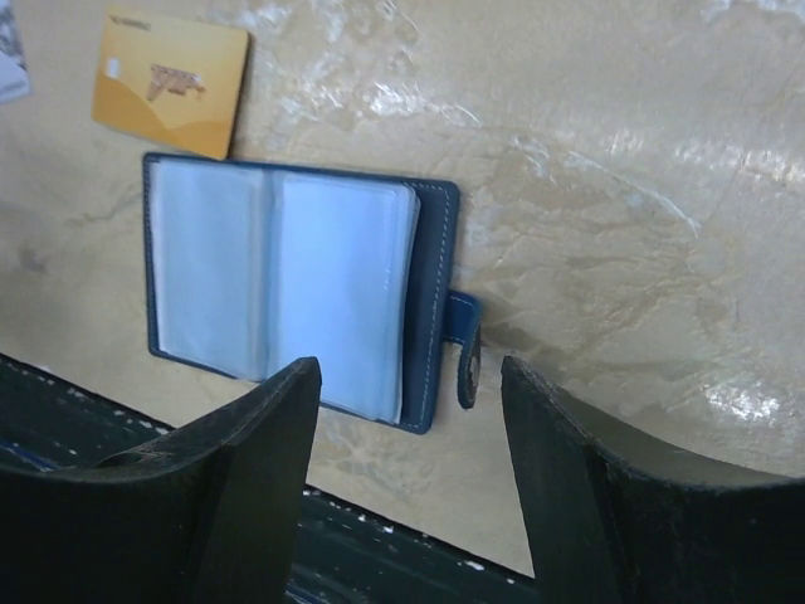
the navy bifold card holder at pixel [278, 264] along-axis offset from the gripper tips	6.7 cm
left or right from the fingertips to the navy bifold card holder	left
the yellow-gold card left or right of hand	left
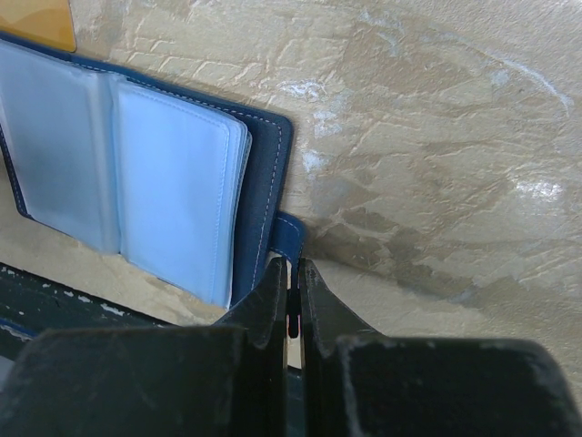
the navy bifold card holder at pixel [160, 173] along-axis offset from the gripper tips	3.3 cm
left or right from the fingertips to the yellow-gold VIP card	left
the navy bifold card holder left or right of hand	left
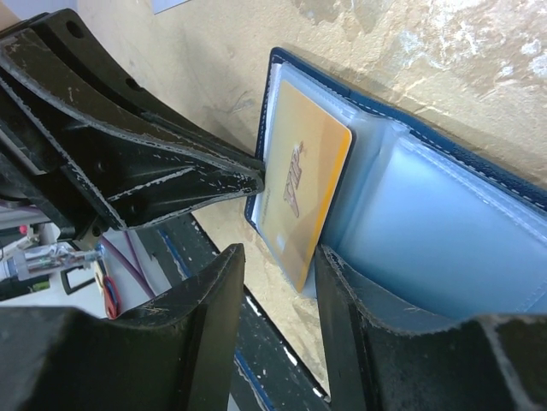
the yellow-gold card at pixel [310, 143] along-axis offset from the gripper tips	2.6 cm
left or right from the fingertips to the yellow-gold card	right
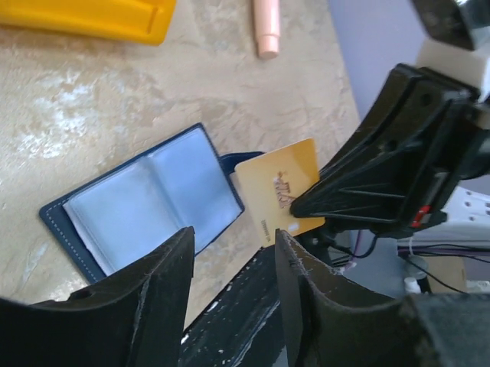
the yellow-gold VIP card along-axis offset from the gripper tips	5.5 cm
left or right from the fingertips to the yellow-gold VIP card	right
